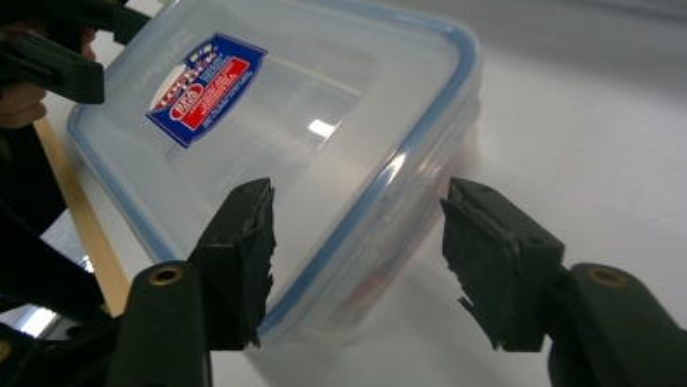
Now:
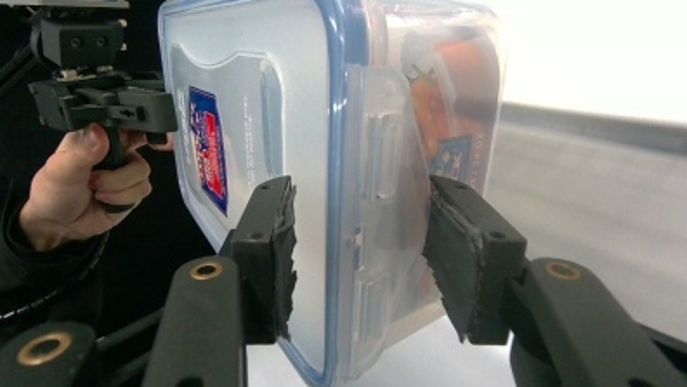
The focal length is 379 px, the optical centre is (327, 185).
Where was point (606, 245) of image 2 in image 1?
out of view
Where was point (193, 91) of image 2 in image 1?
moved
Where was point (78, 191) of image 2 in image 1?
out of view
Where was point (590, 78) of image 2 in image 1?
out of view
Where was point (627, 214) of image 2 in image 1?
out of view
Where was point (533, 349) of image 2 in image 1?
on the gripper
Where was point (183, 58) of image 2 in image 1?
moved
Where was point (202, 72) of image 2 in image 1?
moved
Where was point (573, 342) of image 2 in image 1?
on the gripper
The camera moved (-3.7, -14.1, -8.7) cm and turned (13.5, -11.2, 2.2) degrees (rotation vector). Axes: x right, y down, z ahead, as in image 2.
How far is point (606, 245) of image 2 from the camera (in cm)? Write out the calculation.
In image 1: out of view, so can't triangulate
Depth by eye: about 27.5 cm
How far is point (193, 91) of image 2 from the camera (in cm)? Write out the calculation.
In image 1: it moved, so can't triangulate
Depth by eye: about 21.2 cm
